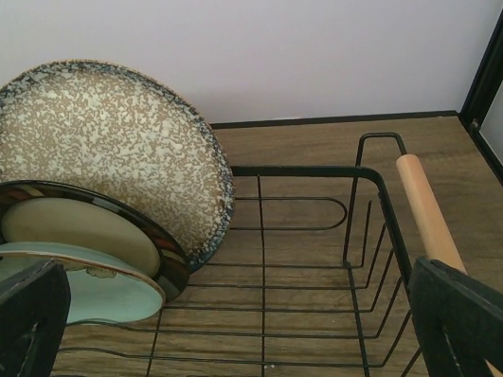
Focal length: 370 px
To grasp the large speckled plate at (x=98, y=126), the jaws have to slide left.
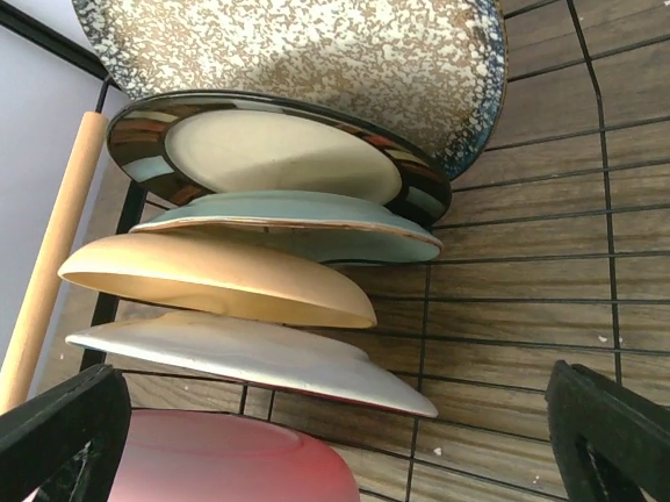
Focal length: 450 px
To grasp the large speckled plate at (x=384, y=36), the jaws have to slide right.
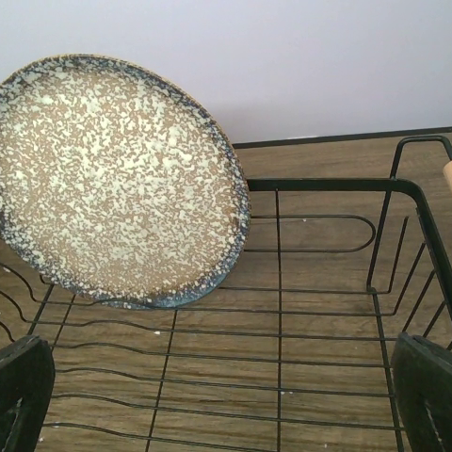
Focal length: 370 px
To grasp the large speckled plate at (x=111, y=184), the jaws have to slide left.
